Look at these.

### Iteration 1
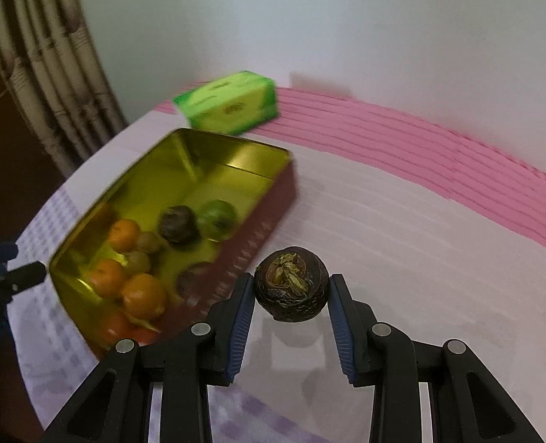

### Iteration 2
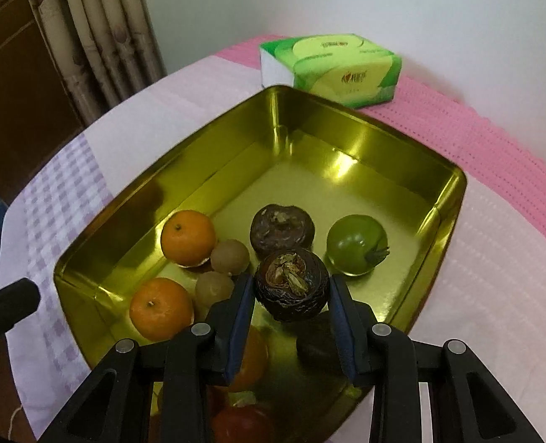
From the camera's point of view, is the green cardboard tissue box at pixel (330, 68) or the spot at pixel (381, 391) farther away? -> green cardboard tissue box at pixel (330, 68)
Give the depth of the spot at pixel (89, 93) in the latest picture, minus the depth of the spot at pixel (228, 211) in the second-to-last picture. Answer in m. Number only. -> 0.502
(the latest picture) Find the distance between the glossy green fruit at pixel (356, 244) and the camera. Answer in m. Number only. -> 0.139
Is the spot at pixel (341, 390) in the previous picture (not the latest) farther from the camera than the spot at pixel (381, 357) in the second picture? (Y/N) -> Y
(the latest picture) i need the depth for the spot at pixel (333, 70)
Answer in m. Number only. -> 0.205
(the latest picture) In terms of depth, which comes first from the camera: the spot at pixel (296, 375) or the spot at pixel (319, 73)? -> spot at pixel (296, 375)
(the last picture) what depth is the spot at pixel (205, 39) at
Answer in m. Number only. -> 0.583
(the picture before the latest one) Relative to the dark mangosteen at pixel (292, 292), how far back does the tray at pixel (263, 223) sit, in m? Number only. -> 0.108
